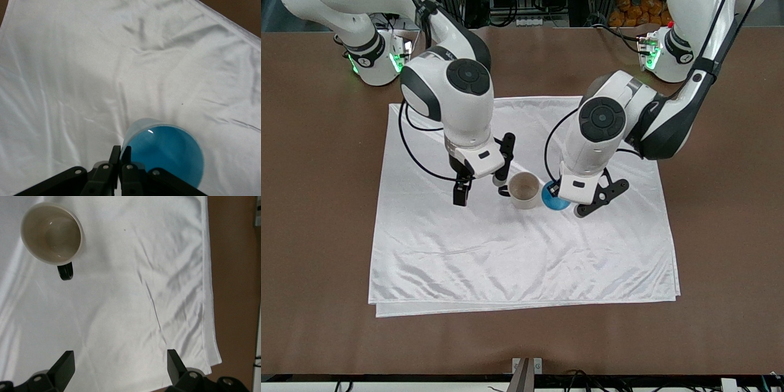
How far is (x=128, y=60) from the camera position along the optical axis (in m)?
0.36

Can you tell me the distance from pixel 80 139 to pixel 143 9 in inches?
13.30

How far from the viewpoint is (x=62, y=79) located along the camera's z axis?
366 millimetres

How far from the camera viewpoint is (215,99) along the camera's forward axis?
1.226ft

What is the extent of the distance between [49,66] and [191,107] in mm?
346

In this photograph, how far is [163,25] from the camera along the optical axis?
34.0 centimetres

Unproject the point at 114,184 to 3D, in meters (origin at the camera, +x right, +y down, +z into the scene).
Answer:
(-0.014, 0.069, 0.127)

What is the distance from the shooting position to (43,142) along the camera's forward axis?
401mm

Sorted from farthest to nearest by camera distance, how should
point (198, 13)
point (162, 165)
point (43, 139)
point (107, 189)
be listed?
point (43, 139), point (198, 13), point (162, 165), point (107, 189)

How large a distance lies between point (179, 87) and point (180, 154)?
0.21m

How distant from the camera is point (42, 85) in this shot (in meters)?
0.37

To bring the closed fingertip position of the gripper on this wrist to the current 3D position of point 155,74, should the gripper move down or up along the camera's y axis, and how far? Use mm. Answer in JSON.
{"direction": "up", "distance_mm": 119}

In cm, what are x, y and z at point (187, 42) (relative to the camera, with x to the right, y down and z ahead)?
(12.3, -12.7, 34.7)

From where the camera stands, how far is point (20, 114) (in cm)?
38.5

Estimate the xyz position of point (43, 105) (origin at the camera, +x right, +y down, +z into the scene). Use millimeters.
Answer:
(-215, 13, 380)

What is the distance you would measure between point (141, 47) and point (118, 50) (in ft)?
0.17

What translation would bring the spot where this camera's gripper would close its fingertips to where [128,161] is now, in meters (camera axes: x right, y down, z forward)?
(0.008, -0.011, -0.034)

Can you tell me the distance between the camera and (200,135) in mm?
393

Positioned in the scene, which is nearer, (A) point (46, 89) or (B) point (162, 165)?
(B) point (162, 165)

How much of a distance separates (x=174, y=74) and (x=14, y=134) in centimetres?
42.3

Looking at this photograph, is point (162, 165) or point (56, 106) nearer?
point (162, 165)

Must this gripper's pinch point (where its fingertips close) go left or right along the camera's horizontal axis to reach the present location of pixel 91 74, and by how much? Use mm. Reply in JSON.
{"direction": "left", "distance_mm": 82}

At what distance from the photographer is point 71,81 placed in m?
0.37

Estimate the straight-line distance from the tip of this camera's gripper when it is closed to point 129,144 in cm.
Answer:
5.5

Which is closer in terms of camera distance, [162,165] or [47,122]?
[162,165]

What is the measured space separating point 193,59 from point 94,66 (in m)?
0.23

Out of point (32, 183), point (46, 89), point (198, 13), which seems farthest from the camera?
point (32, 183)
